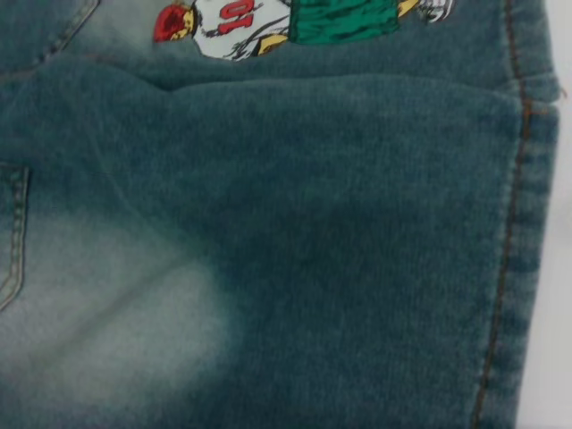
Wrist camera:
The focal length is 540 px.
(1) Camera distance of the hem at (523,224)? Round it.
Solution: approximately 0.20 meters
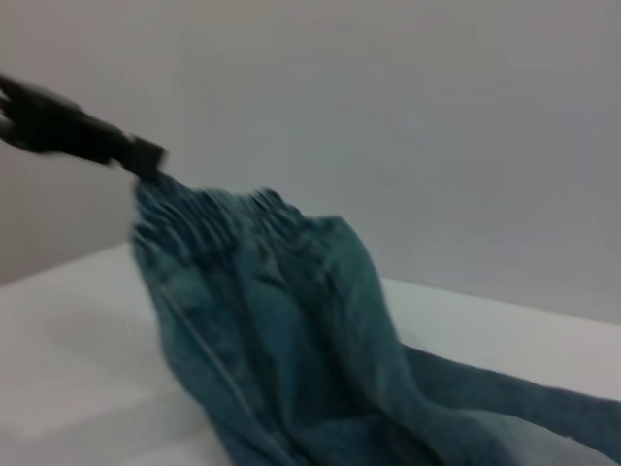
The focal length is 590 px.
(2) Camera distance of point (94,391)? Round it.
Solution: approximately 0.43 meters
